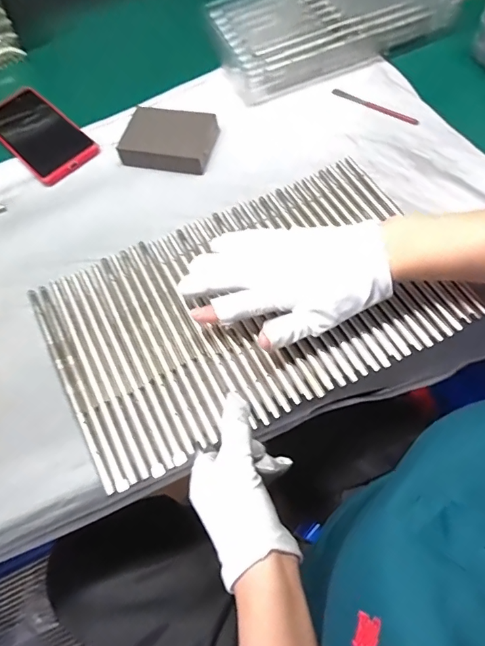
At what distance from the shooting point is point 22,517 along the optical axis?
13.59 inches

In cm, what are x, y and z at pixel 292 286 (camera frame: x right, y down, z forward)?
(4.0, -2.9, 35.5)

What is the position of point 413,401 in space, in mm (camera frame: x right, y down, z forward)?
(203, 94, 524)

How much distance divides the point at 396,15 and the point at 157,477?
1.875 ft

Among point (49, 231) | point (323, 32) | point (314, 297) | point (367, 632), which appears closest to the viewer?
point (367, 632)

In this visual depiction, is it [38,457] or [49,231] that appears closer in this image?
[38,457]

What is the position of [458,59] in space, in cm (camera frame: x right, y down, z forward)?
(25.2, -30.8, 51.6)

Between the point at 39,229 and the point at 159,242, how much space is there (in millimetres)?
130

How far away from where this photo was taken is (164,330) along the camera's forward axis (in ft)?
1.291

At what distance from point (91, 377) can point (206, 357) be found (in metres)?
0.100

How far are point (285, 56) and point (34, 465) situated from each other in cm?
50.0

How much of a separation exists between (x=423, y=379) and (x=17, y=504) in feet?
1.315

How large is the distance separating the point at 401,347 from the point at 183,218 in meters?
0.251

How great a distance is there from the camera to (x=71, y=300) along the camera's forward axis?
0.418 meters

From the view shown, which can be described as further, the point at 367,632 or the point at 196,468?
the point at 196,468

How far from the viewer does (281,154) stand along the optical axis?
1.568ft

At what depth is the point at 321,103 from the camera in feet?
1.682

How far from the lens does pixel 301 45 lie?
51.2 cm

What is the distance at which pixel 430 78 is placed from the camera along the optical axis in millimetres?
512

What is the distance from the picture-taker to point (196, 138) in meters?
0.474

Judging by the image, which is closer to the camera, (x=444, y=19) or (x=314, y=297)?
(x=314, y=297)

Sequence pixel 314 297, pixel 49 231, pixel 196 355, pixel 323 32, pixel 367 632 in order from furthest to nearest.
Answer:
pixel 323 32 > pixel 49 231 > pixel 196 355 > pixel 314 297 > pixel 367 632

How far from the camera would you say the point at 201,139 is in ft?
1.560
